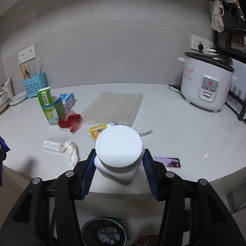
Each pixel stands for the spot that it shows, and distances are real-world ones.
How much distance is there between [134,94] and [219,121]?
369 mm

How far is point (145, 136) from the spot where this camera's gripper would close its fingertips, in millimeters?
169

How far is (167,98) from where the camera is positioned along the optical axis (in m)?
0.46

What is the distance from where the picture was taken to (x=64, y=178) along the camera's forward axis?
6.5 cm

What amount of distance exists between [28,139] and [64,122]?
0.14 m

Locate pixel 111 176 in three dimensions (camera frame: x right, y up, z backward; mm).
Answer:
(-10, -47, -95)

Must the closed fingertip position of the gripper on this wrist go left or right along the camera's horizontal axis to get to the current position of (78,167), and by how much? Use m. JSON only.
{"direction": "left", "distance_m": 0.034}

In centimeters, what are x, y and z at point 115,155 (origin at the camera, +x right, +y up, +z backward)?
(-0.6, -2.4, -8.2)

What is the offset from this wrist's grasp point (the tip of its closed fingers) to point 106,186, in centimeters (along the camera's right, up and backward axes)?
(-2.9, -7.8, -5.9)

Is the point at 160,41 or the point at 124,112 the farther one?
the point at 160,41

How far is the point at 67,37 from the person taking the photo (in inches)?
17.12

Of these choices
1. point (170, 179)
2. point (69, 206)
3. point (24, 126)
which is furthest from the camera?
point (24, 126)

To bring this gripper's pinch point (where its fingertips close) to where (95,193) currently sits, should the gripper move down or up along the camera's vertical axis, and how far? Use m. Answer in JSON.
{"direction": "down", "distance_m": 0.092}

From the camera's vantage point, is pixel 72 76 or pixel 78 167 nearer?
pixel 78 167

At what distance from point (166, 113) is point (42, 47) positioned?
2.405 feet

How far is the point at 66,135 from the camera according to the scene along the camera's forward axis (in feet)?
0.96

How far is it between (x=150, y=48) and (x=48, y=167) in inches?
24.46

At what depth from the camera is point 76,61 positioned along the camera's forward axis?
526 millimetres

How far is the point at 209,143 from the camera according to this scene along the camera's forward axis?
25.5cm

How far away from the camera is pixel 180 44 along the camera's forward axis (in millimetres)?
449

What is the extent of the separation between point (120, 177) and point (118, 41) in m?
0.58

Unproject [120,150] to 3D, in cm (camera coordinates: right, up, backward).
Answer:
(-0.2, -2.0, -8.5)

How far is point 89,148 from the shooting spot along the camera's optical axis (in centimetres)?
25.9

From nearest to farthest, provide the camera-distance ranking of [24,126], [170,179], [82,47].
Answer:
[170,179] < [24,126] < [82,47]

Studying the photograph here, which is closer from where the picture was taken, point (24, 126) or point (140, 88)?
point (24, 126)

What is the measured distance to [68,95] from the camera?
1.351 ft

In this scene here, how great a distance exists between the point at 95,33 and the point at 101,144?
58.6 centimetres
